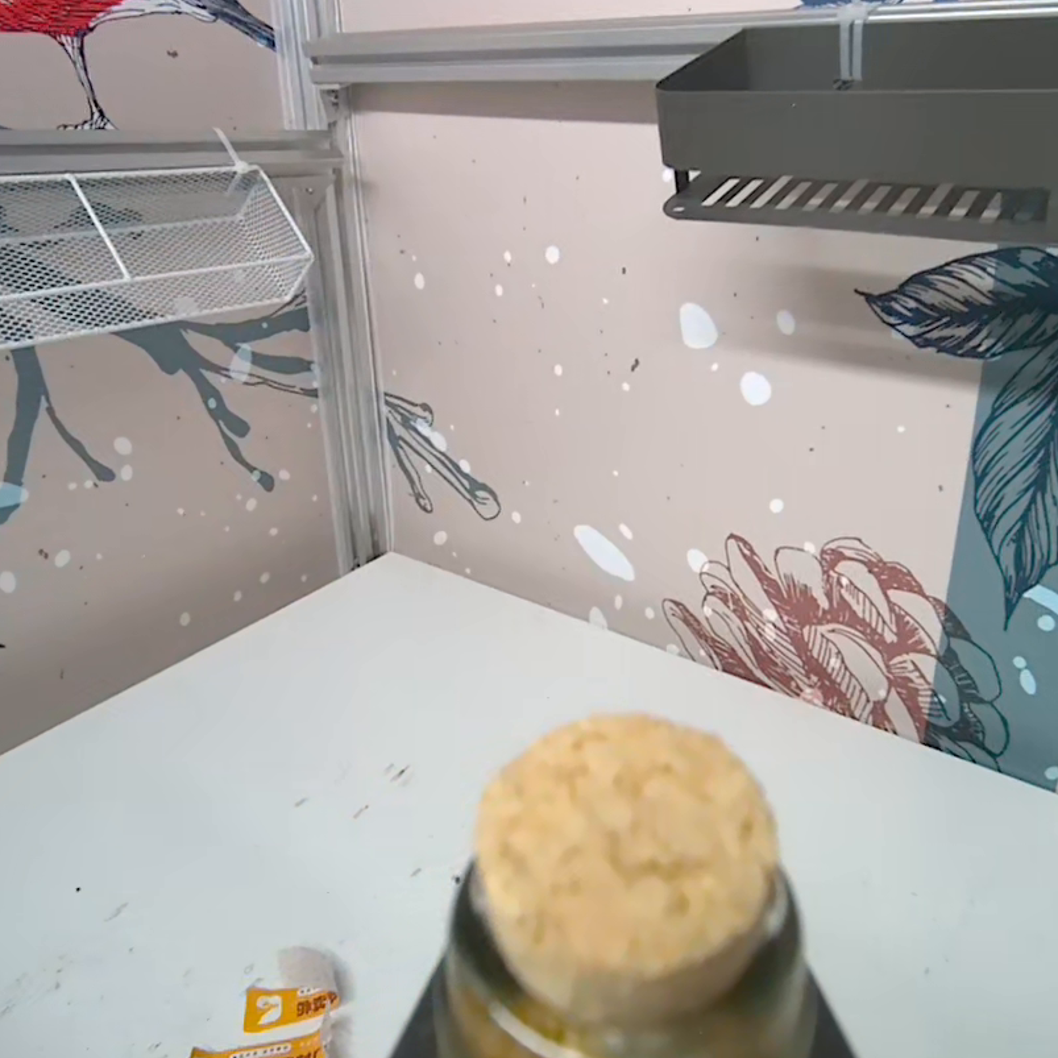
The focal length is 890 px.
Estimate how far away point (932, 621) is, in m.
0.61
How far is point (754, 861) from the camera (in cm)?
6.5
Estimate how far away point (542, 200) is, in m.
0.69
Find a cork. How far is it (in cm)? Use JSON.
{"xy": [623, 845], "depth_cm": 6.6}
